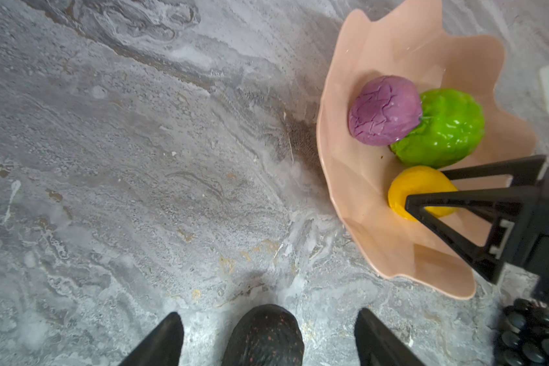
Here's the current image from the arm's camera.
Relative to the jaws, the side-to-side position of the fruit bowl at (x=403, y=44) is 0.139 metres right.
In the wrist view, the vertical jog that puts the tool tip in line with the fruit bowl is 0.118 metres up.
Depth-wise, along the approach, the fruit bowl lies in front of the fingers by 0.198 metres.
